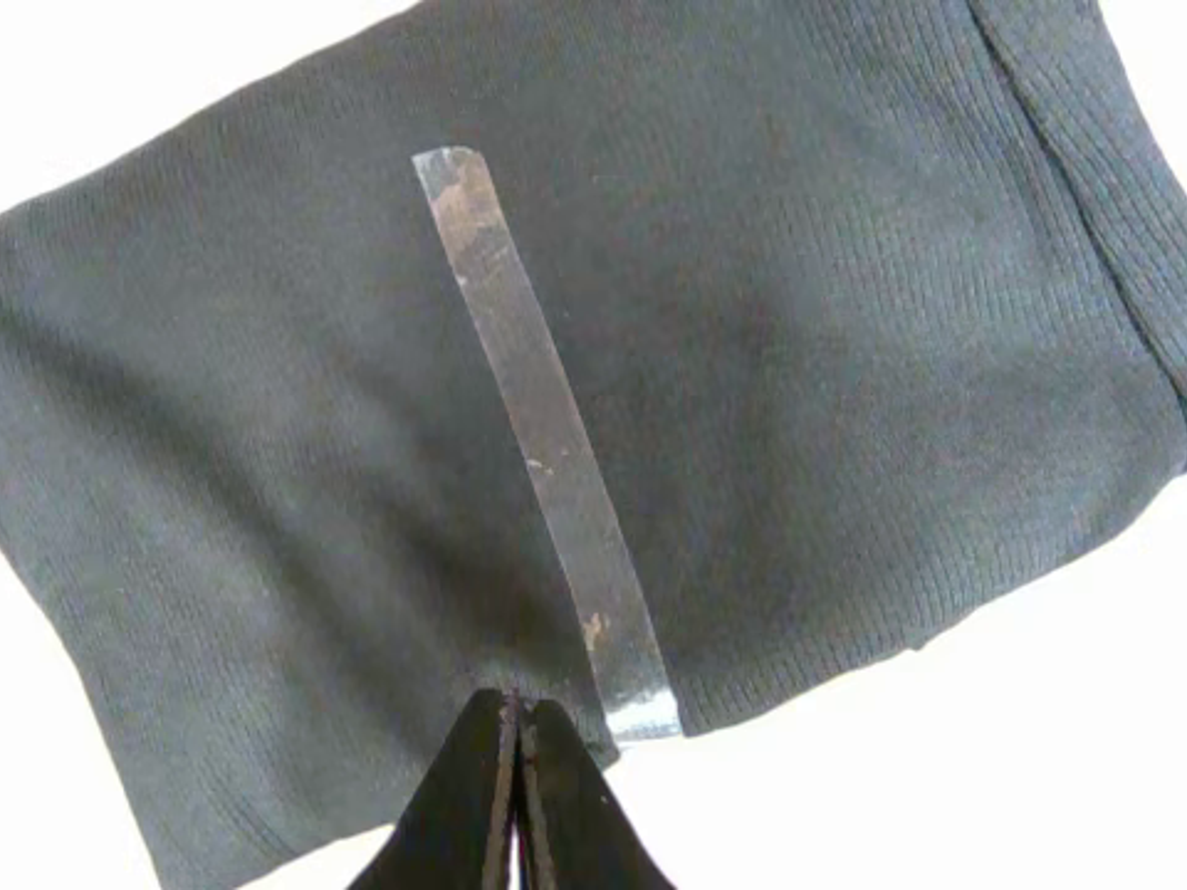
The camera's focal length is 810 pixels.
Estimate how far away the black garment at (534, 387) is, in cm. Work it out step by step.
Real span ≈ 23.5 cm
Edges: (51, 616), (1133, 104)
Span in the image = √((1133 - 51)² + (616 - 104)²) = 1197 px
Distance = focal length · real span / span in the image = 810 · 23.5 / 1197 = 15.9 cm
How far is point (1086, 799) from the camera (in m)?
0.220
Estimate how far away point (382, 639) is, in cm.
16.8
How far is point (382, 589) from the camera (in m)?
0.169
